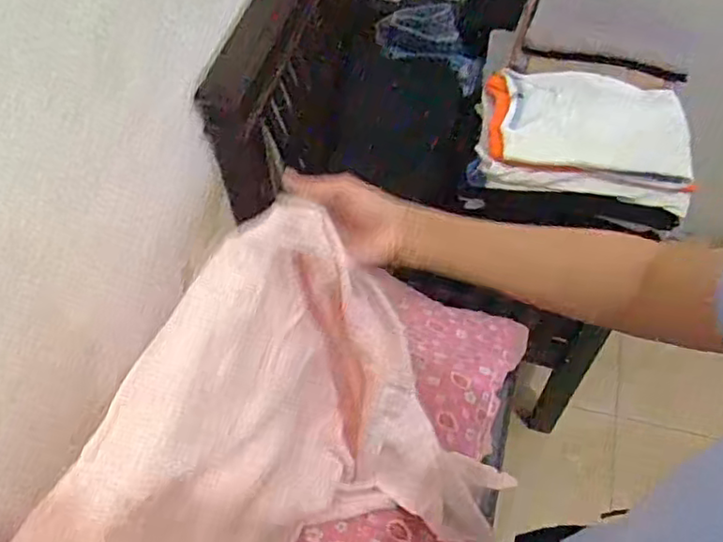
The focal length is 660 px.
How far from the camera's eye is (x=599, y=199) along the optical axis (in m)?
0.990

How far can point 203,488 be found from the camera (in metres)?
0.547

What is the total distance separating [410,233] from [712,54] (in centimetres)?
92.4

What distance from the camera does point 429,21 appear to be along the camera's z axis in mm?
1353

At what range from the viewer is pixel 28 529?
438 millimetres

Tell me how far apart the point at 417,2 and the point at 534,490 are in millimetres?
1059

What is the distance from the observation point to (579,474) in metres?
1.401

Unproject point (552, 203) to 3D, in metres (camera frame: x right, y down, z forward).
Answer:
(0.294, -0.103, 1.008)

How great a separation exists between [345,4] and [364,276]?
0.926m

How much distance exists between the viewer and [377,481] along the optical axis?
2.407 ft

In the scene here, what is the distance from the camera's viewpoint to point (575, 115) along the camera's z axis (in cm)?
98.6

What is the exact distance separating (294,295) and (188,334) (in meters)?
0.108

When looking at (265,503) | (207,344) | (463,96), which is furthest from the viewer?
(463,96)

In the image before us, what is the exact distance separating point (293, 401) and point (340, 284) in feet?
0.429

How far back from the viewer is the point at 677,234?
100.4 cm

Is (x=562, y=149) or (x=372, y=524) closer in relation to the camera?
(x=372, y=524)

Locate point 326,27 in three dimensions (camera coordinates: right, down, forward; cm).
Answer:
(-6.9, -48.9, 137.0)

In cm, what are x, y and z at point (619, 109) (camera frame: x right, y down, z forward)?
(39.6, -24.8, 101.2)

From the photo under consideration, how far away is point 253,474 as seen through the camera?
0.599 metres

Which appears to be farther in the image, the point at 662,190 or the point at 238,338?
the point at 662,190

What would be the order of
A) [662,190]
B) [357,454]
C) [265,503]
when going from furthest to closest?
[662,190] > [357,454] > [265,503]

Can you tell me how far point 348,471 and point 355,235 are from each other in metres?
0.287

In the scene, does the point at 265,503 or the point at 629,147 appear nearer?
the point at 265,503
